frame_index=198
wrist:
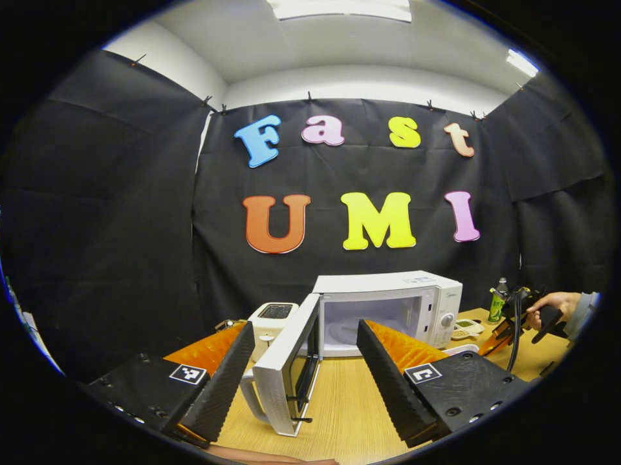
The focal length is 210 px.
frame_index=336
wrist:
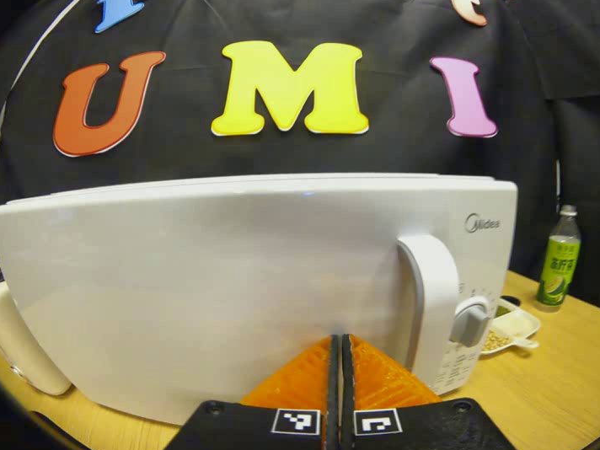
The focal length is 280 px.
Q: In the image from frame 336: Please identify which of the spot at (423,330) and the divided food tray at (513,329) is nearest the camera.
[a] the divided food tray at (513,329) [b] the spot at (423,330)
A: b
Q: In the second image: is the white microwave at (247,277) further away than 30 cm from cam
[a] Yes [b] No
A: b
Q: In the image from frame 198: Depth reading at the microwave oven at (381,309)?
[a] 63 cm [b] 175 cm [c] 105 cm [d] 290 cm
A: a
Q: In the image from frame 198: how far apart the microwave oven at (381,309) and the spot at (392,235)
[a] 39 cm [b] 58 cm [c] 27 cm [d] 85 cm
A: a
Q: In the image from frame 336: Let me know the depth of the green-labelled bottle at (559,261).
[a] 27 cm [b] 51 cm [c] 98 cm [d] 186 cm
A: a
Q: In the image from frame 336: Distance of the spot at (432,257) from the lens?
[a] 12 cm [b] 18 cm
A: a
